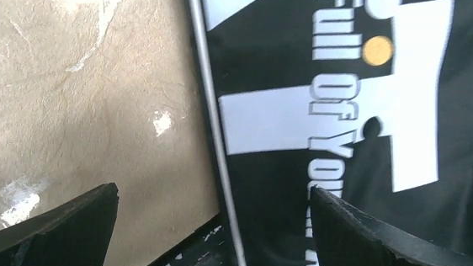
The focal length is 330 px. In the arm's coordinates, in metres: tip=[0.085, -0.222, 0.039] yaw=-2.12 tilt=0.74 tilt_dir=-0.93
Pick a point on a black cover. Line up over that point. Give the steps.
Black cover: at (345, 52)
Where the gripper would land: (196, 176)
Error right in the image ≈ 0.066 m
Error up in the image ≈ 0.064 m
Image right, in the arm's axes = (cos(yaw), sin(yaw)) = (cos(-2.12), sin(-2.12)) = (-0.522, -0.853)
Image up, in the arm's axes = (-sin(yaw), cos(yaw)) = (0.853, -0.522)
Move = error right × image right + error up × image up = 0.066 × (-0.522, -0.853) + 0.064 × (0.853, -0.522) = (0.020, -0.090) m
Target = tip + move = (0.085, -0.222) + (0.020, -0.090) = (0.105, -0.312) m
Length of the move = √(0.020² + (-0.090)²) = 0.092 m
Lined up to begin with (within 0.02 m)? 0.092 ≥ 0.02, so no
